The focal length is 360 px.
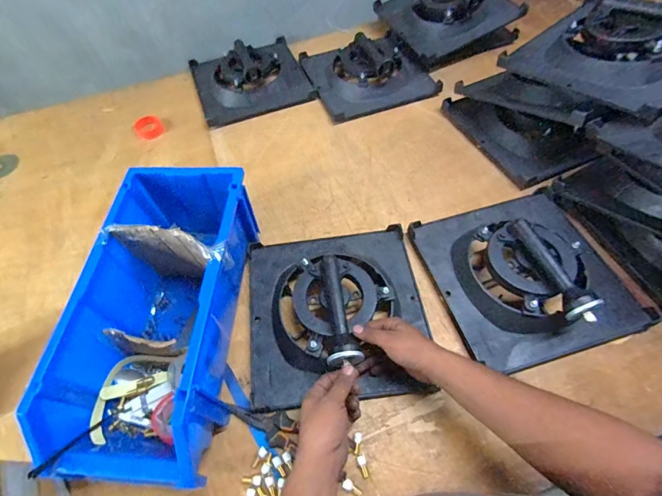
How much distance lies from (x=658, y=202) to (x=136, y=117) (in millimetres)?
1134

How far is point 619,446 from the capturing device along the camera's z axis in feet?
1.150

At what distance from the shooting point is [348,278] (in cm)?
61.9

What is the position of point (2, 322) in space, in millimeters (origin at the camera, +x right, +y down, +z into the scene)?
(-597, 136, 627)

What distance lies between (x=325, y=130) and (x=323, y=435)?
0.688m

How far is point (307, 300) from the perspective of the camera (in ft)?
1.911

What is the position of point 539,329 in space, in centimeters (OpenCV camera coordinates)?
(33.2, 13.1, 59.6)

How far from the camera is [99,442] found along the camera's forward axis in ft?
1.556

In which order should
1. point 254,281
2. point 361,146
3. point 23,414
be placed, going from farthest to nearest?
point 361,146 > point 254,281 > point 23,414

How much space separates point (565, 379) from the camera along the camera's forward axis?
1.897ft

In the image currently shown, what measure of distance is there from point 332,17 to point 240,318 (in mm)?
938

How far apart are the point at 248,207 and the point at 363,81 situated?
504 mm

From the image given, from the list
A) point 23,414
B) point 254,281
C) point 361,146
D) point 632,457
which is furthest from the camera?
point 361,146

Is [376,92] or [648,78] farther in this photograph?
[376,92]

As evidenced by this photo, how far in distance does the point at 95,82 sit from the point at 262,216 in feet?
2.225

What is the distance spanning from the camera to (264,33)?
3.391 ft

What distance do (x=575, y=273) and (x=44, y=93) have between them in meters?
1.312

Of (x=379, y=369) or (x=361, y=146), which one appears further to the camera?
(x=361, y=146)

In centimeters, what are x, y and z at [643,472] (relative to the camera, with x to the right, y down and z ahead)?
(27.3, 19.7, 33.1)

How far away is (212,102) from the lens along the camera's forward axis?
36.57 inches

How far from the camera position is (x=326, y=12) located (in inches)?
41.80

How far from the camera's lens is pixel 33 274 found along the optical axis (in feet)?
2.225

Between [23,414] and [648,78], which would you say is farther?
[648,78]
